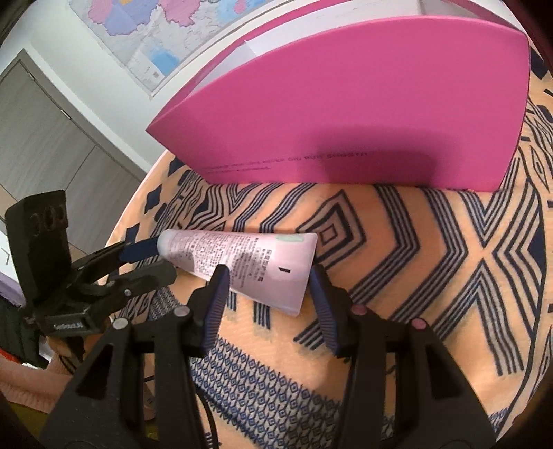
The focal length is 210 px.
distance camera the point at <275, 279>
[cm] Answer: 12.4cm from the camera.
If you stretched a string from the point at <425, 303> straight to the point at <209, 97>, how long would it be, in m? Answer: That's roughly 0.169m.
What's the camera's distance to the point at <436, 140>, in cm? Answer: It's 7.8cm away.
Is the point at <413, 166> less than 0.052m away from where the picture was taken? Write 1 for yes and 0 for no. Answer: 0
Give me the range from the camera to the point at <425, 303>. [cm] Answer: It's roughly 8.0cm from the lens.
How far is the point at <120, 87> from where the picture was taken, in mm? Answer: About 588mm from the camera.
